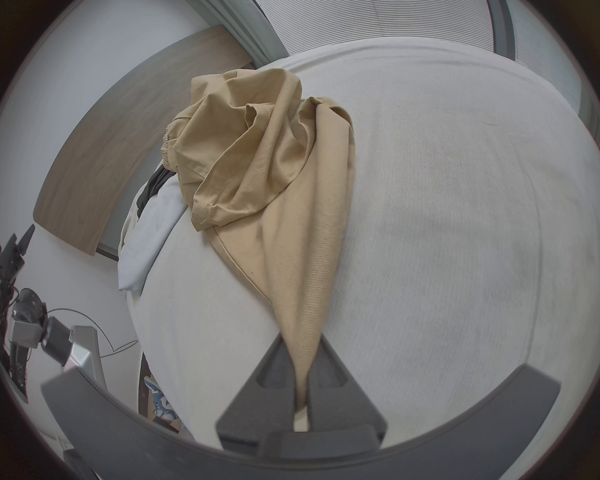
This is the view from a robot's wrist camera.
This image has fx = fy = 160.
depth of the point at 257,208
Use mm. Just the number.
135

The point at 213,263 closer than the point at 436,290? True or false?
False.

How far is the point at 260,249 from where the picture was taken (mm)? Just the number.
121

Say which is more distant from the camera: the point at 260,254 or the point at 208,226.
point at 208,226

